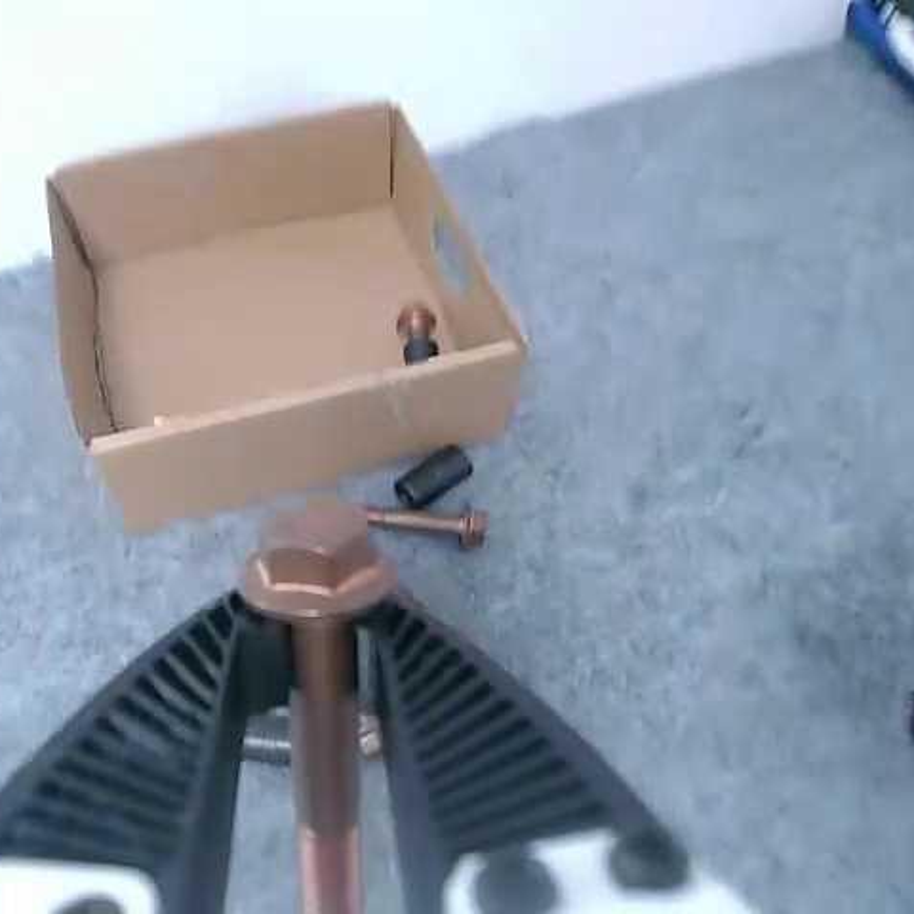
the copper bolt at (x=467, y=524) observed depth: 38.1 centimetres.
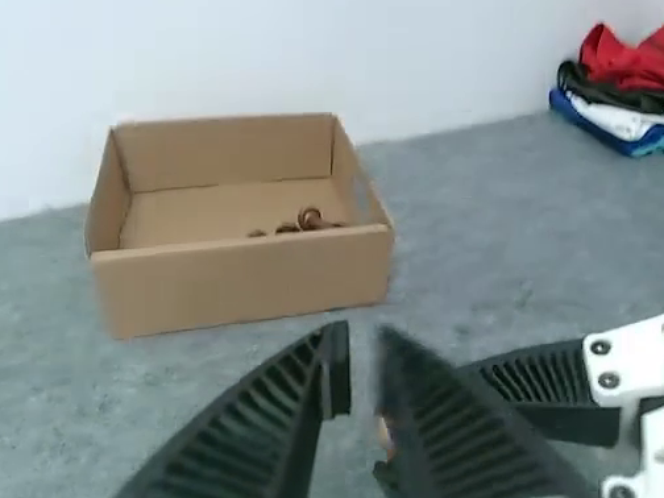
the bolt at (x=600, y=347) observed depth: 16.7 centimetres.
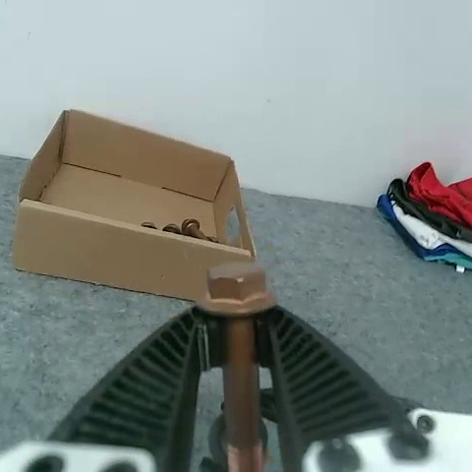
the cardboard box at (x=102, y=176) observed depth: 50.7 centimetres.
